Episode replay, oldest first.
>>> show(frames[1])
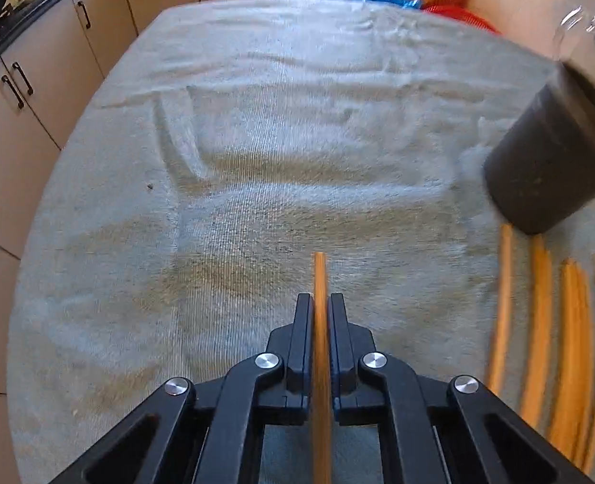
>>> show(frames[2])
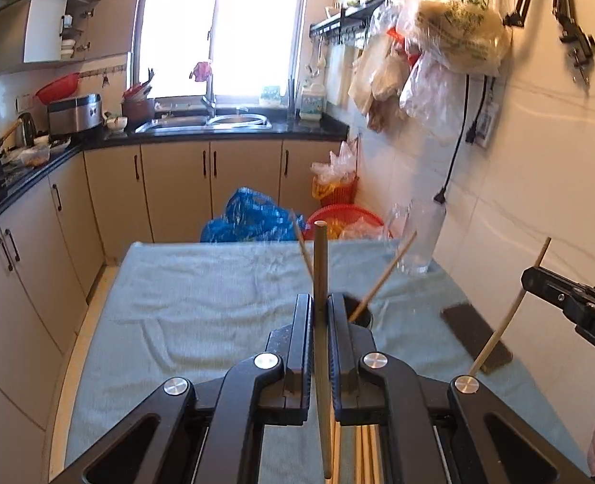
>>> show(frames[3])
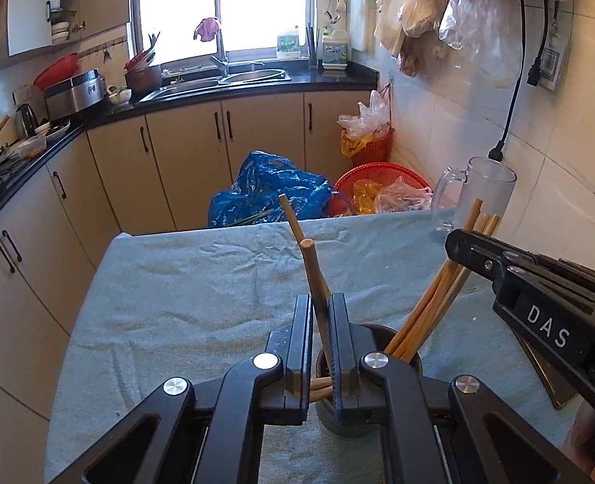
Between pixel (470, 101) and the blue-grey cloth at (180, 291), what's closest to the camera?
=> The blue-grey cloth at (180, 291).
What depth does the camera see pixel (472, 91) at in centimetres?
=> About 58 centimeters.
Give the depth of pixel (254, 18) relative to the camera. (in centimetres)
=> About 140 centimeters.
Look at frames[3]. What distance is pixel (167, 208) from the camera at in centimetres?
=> About 146 centimeters.
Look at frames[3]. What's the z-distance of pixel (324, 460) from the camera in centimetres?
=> About 22 centimeters.
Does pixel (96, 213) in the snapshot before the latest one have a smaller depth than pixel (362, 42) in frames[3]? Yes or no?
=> No.
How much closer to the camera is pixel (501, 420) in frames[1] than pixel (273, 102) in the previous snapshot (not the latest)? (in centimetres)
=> 177 centimeters.
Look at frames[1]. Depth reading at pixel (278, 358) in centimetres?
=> About 8 centimeters.
